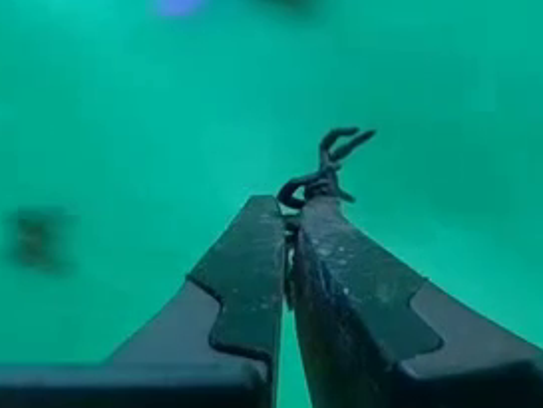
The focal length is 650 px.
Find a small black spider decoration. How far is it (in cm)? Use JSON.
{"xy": [34, 223], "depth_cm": 26.3}
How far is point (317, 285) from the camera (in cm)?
8.4
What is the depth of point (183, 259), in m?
0.240
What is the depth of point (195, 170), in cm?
23.8
